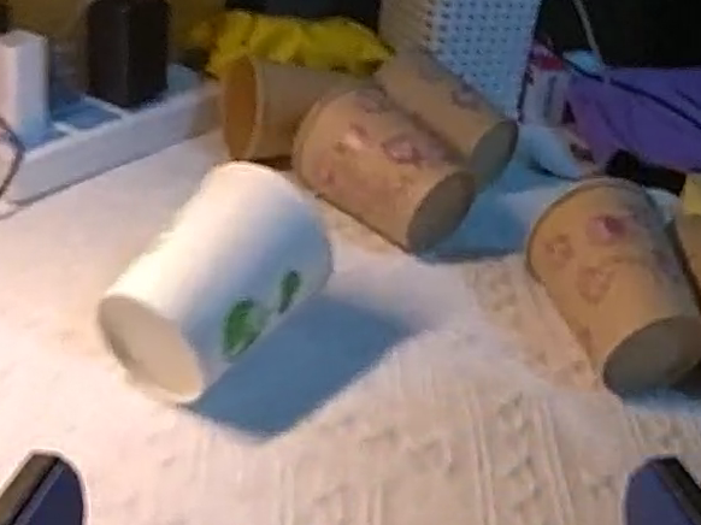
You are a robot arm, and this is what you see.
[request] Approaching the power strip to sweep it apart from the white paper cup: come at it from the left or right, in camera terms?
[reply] Right
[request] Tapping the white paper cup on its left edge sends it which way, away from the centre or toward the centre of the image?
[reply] Toward the centre
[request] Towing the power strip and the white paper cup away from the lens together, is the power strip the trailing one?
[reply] No
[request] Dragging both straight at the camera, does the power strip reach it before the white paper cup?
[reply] No
